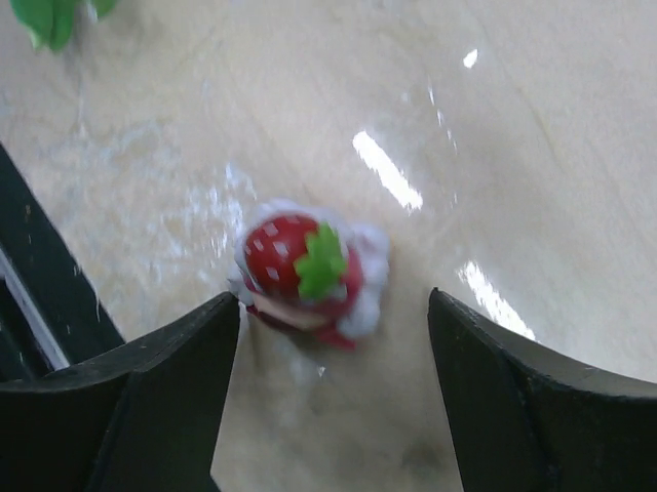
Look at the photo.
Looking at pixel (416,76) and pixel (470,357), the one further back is pixel (416,76).
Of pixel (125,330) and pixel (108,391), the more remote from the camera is pixel (125,330).
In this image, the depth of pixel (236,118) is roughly 17.2 cm.
